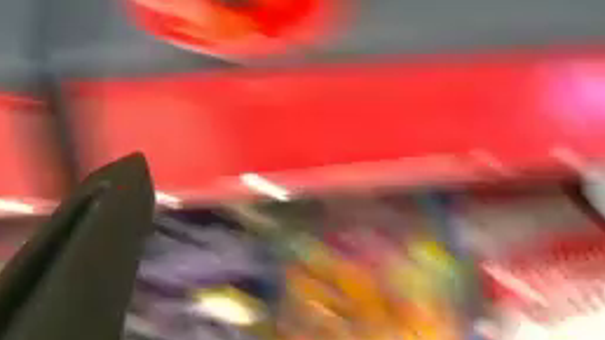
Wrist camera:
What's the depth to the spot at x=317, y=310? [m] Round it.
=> Approximately 0.61m.
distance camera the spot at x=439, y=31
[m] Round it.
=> The camera is 0.25m from the spot at x=439, y=31.
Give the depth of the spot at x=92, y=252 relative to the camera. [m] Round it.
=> Depth: 0.11m.
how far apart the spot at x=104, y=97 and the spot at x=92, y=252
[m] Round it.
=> Around 0.15m.
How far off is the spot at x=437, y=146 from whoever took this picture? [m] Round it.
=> Roughly 0.25m.
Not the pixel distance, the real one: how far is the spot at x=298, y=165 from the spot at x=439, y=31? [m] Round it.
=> Roughly 0.06m.
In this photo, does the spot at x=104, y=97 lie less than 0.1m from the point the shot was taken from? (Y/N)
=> N
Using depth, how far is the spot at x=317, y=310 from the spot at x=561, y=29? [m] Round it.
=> Best guess: 0.40m.
